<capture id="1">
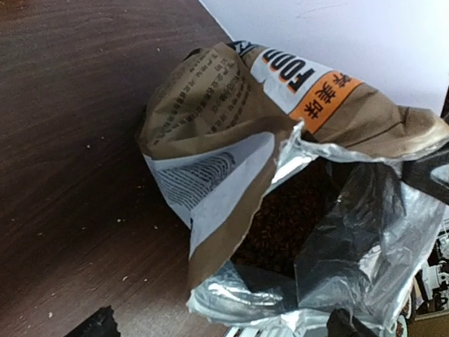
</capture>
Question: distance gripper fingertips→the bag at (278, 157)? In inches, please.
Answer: Approximately 2.8 in.

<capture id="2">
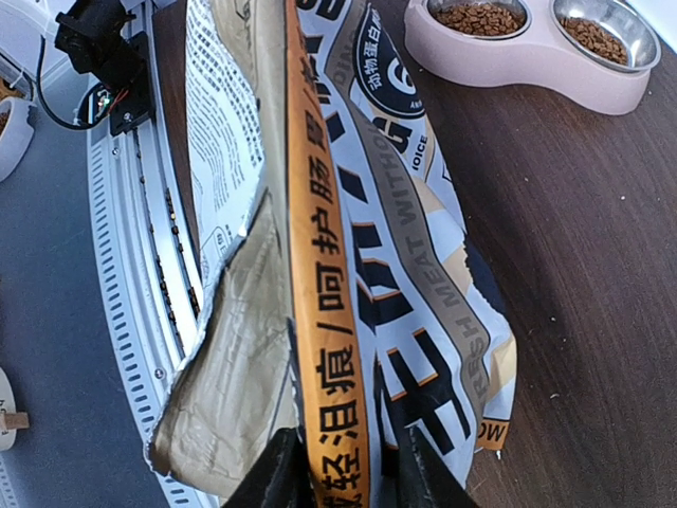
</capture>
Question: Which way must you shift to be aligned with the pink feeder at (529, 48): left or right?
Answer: Right.

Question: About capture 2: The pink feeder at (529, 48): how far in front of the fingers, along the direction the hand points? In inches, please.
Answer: Approximately 11.1 in.

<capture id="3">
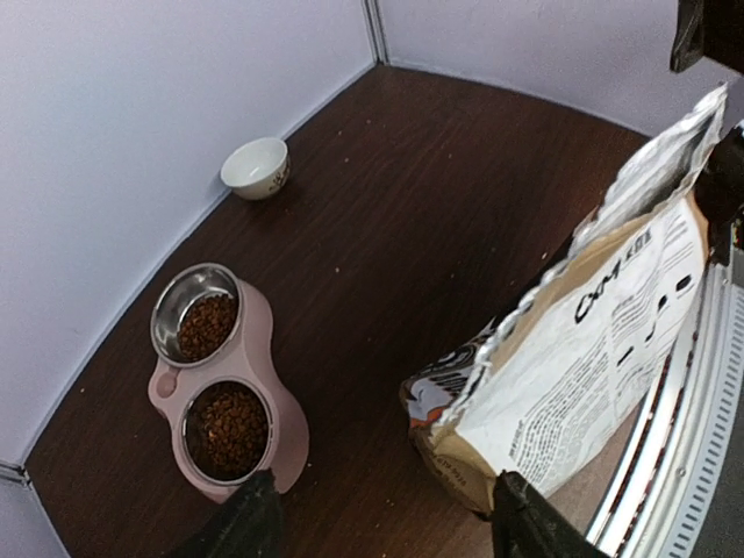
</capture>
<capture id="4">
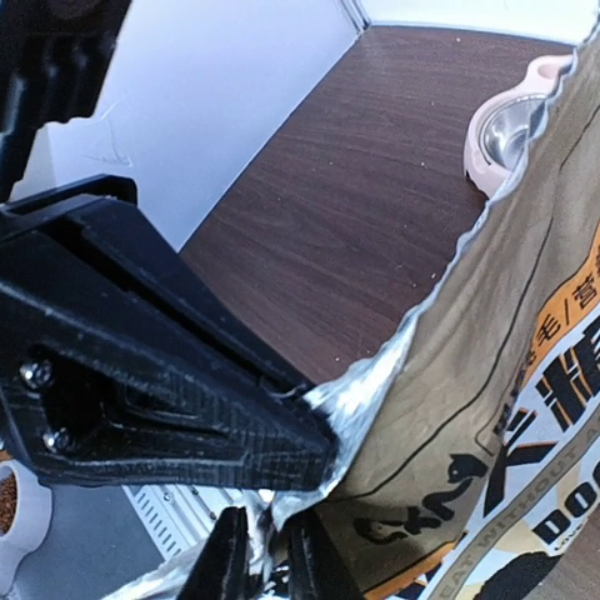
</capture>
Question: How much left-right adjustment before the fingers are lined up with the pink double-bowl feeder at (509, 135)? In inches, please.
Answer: Right: 10.1 in.

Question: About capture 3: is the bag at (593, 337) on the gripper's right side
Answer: Yes.

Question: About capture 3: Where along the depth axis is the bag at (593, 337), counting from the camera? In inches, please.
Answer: Approximately 7.2 in.

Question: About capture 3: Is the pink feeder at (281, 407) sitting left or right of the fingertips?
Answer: Left.

